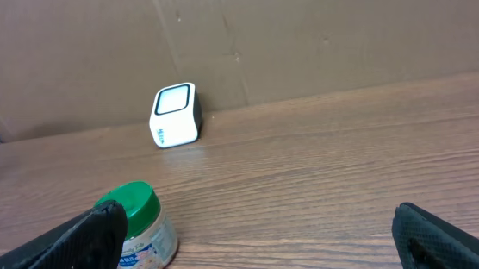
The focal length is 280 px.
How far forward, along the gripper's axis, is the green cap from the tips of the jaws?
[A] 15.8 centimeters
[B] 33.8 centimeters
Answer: A
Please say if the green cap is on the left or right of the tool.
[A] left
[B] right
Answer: A
